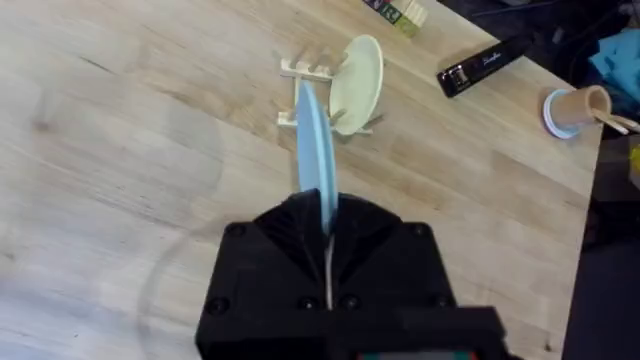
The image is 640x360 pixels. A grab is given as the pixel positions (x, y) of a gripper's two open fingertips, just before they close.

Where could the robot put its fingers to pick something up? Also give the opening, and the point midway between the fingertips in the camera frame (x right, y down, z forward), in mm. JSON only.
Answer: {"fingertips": [[486, 42], [502, 72]], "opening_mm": 51, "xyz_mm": [254, -175, 545]}

